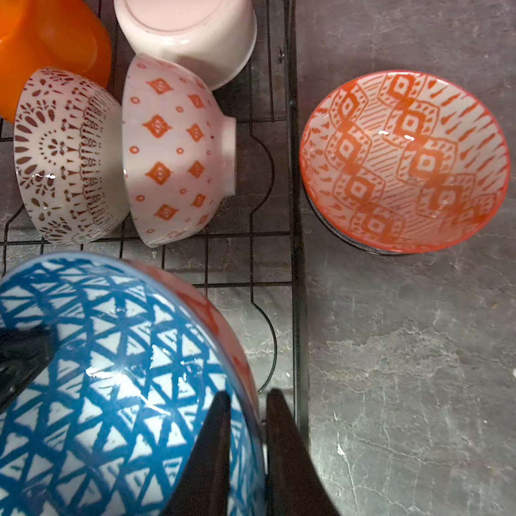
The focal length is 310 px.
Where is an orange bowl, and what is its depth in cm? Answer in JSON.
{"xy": [9, 34], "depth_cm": 20.0}
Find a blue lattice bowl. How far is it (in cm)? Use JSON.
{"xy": [104, 384], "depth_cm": 14.7}
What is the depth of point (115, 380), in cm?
14.7
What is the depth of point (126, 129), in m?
0.155
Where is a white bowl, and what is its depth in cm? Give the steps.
Position in the image: (185, 9)
Edge pixels: (120, 28), (256, 28)
Size in the image = 256 - 120 = 136 px
Real size ≈ 10.2 cm
Distance from the camera = focal length · real size / size in the image = 310 · 10.2 / 136 = 23.2 cm
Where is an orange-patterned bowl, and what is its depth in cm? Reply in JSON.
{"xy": [403, 157], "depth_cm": 22.9}
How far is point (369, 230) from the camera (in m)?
0.214
